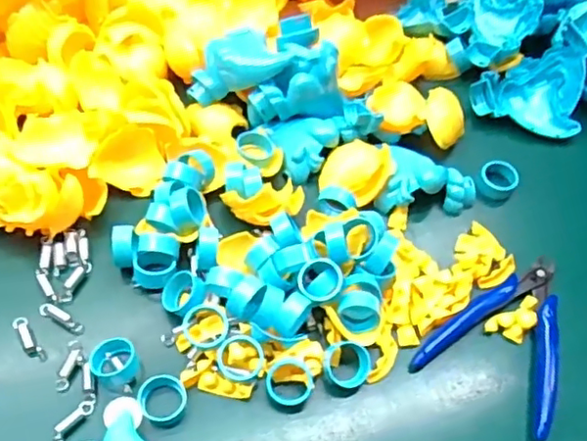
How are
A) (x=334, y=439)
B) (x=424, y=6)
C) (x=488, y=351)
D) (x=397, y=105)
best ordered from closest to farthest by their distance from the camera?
(x=334, y=439) < (x=488, y=351) < (x=397, y=105) < (x=424, y=6)

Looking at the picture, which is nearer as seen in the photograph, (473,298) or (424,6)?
(473,298)

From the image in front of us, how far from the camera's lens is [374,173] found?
40.5cm

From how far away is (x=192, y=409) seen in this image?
325 millimetres

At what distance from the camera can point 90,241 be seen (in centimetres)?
37.9

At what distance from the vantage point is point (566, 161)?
1.744ft

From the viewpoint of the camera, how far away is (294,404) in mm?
324

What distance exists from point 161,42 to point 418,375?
29.3 centimetres

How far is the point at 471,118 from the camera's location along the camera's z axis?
0.46 metres

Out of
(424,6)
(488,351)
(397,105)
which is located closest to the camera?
(488,351)

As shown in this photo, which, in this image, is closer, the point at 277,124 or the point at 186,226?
the point at 186,226

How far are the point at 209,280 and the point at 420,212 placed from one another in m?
0.16

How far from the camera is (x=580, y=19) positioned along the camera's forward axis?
0.47 metres

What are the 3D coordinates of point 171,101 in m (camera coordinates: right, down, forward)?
(-0.080, -0.077, 0.407)

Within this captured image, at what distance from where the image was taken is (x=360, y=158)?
0.41m

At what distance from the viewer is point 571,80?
17.83 inches

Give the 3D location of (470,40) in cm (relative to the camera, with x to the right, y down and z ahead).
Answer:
(13.4, -13.4, 48.4)

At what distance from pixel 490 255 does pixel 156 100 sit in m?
0.23

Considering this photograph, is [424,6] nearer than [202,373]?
No

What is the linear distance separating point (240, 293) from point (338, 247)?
6.5cm

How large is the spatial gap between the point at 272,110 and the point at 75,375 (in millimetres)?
214

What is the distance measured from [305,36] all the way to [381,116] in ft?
0.25

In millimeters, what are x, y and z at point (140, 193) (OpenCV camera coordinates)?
(-101, -17, 400)
